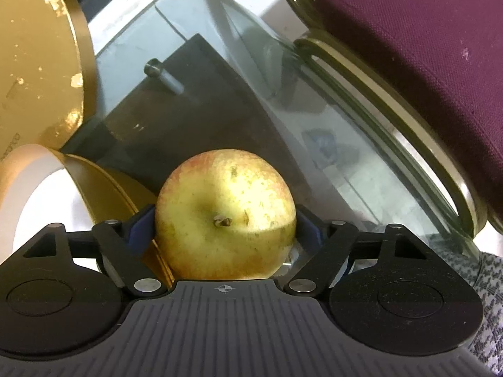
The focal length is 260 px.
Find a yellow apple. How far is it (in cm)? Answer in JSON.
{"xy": [227, 214], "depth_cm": 10.2}
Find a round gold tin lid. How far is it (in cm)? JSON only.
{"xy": [18, 60], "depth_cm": 20.2}
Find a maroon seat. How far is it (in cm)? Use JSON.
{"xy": [414, 0], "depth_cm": 16.8}
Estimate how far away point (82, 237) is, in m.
0.079
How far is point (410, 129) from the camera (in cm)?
17.3
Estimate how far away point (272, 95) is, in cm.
24.8
